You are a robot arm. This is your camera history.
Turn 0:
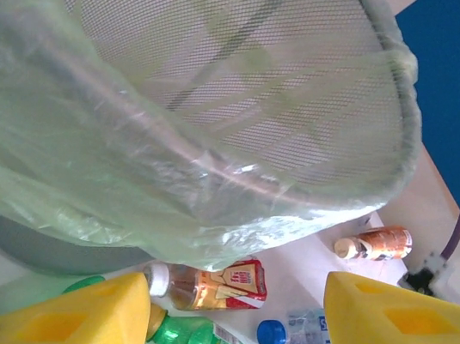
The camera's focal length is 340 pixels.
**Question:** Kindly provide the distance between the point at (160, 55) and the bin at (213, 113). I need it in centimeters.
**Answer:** 8.2 centimetres

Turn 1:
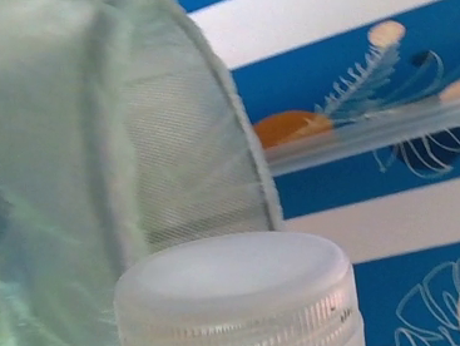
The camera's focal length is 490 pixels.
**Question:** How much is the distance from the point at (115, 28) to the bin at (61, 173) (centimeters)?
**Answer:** 6.9 centimetres

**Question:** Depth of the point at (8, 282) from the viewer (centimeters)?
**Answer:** 18.7 centimetres

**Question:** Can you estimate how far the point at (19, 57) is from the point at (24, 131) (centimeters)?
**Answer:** 2.8 centimetres

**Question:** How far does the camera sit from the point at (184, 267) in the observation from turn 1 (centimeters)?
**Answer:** 8.5 centimetres

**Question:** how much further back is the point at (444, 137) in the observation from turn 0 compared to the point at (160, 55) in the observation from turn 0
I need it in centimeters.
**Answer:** 29.3 centimetres

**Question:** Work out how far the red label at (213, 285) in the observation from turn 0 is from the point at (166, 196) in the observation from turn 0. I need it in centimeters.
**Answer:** 27.1 centimetres

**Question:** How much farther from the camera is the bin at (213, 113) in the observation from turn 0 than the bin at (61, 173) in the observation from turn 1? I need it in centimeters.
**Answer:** 17.6 centimetres

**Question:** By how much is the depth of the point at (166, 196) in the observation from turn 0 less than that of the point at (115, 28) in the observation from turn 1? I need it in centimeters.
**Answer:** 12.7 centimetres

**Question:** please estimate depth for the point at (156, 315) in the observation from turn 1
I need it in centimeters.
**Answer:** 7.5 centimetres

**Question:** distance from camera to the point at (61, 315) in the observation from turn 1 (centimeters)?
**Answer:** 18.3 centimetres

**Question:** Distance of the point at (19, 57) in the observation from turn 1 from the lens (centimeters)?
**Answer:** 18.5 centimetres

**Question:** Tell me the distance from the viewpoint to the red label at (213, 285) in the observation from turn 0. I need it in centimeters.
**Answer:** 33.4 centimetres

